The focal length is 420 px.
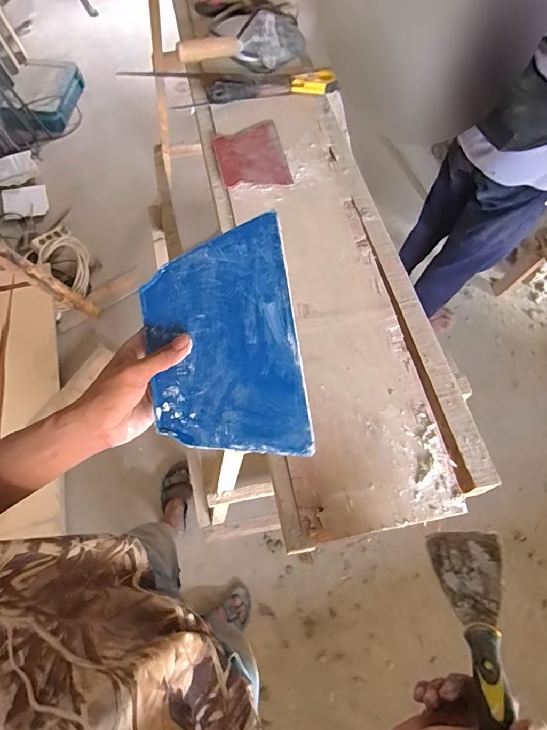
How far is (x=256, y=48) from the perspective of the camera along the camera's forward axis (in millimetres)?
895

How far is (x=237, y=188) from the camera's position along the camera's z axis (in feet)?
2.459

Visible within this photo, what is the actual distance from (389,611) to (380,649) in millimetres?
114

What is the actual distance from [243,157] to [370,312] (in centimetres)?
38.5

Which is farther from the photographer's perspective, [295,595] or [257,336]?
[295,595]

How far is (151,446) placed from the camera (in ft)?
4.908

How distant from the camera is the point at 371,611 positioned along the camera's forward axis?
1340 millimetres

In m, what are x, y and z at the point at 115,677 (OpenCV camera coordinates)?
(-0.114, 0.225, 0.286)

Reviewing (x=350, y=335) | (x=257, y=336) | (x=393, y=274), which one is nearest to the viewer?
(x=257, y=336)

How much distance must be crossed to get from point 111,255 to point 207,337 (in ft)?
5.960

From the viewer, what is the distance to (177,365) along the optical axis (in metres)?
0.399

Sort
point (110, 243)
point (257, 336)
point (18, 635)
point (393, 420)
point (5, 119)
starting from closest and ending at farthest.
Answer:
point (18, 635) → point (257, 336) → point (393, 420) → point (110, 243) → point (5, 119)

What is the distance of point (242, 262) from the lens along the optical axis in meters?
0.397

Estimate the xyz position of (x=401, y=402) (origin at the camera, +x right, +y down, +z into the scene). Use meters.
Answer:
(0.172, 0.052, 0.574)

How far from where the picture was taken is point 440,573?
438mm

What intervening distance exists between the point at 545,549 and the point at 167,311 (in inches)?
65.50

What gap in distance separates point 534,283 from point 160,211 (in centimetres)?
162.9

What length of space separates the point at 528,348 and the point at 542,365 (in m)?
0.090

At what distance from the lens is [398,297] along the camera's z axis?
26.40 inches

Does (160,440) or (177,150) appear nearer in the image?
(160,440)

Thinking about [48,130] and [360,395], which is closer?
[360,395]

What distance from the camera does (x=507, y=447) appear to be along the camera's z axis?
5.591 feet

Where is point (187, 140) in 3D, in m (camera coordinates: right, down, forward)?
(-0.407, -1.050, 2.054)
